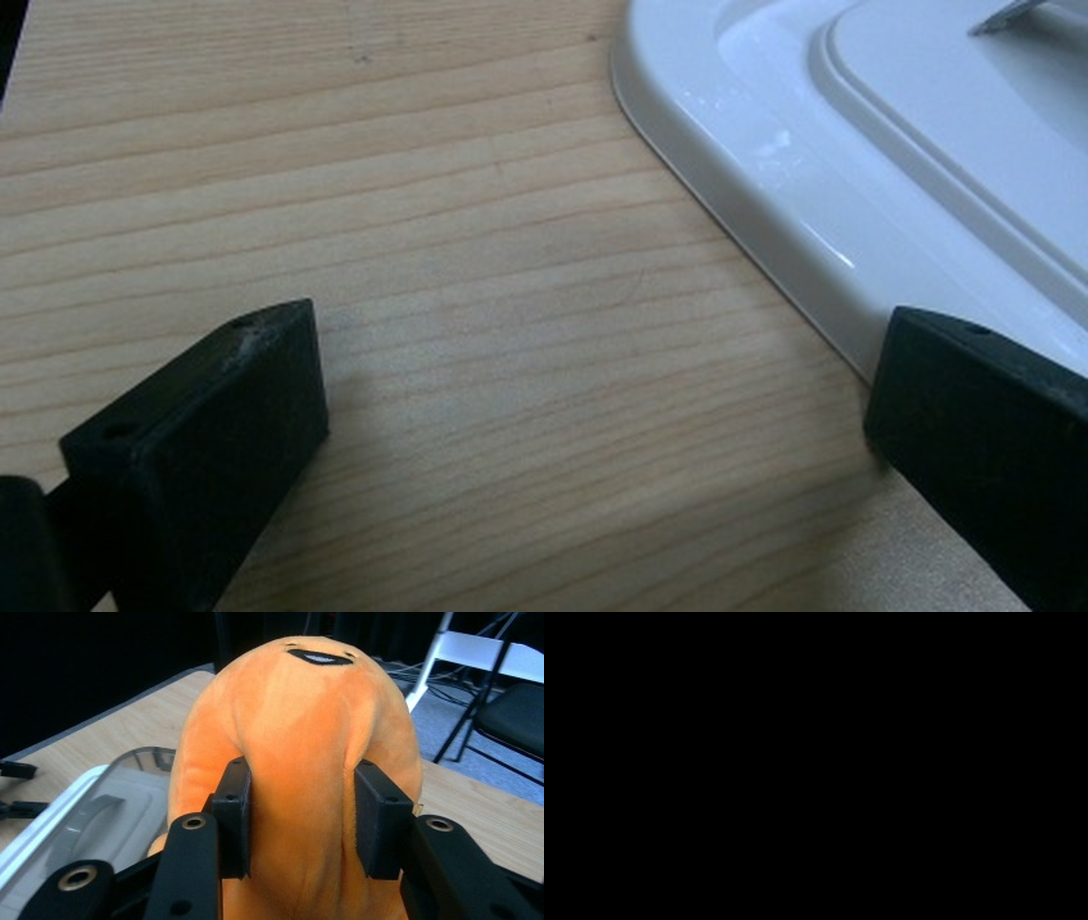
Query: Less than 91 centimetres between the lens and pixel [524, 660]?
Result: nope
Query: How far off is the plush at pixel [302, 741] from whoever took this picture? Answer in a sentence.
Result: The range from the camera to the plush at pixel [302, 741] is 8.8 centimetres.
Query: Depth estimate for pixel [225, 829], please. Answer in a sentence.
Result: Looking through the camera, pixel [225, 829] is about 7.4 centimetres away.
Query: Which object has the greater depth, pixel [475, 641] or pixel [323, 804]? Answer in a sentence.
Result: Of pixel [475, 641] and pixel [323, 804], the more remote from the camera is pixel [475, 641].
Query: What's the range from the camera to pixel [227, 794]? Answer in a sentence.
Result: The depth of pixel [227, 794] is 7.5 centimetres.
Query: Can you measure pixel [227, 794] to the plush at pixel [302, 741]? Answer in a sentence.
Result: The Euclidean distance from pixel [227, 794] to the plush at pixel [302, 741] measures 2.9 centimetres.
